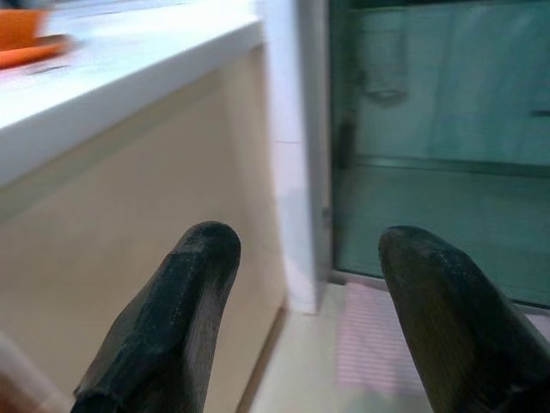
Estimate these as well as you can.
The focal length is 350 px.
Question: Give the 3D distance separating the spot at (35,384) and the pink mat at pixel (377,343).
Answer: Estimated: 80.8 centimeters.

Question: Which is the far one, the pink mat at pixel (377,343) or the spot at (52,186)?
Answer: The pink mat at pixel (377,343) is deeper.

Question: how much behind the spot at (193,67) is the spot at (342,345)
Answer: Just about 47.3 centimeters.

Question: How far is the spot at (52,186) away from the spot at (182,258)?
Answer: It's about 26.8 centimeters.

Question: Estimate how far from the lens the spot at (49,384) is.
Answer: Roughly 30.9 centimeters from the viewpoint.

Question: Tell me which of the spot at (35,384) and the spot at (182,258) is more distant from the lens.
Answer: The spot at (35,384) is the more distant one.

Question: Work out how far the spot at (111,116) is from the camera's viewpoint.
Answer: That's 33.3 centimeters.

Question: What is the distance between the spot at (49,384) and the spot at (193,67), measured point to point?
Answer: Around 37.7 centimeters.

